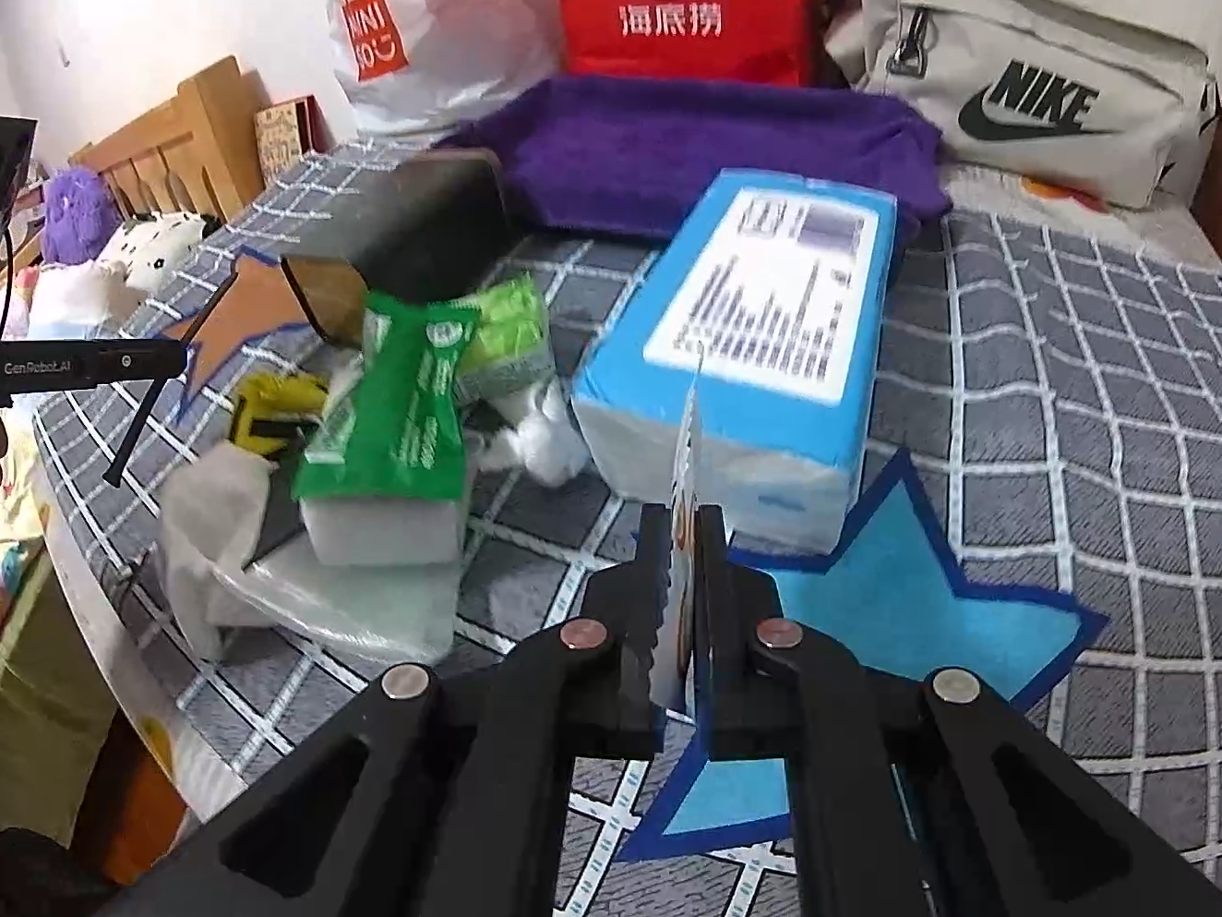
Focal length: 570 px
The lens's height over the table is 181 mm.
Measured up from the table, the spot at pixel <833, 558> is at 0 mm.
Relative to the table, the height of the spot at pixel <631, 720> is 98 mm.
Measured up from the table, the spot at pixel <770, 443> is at 53 mm.
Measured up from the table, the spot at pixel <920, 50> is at 80 mm.
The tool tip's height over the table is 62 mm.
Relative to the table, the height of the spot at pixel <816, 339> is 56 mm.
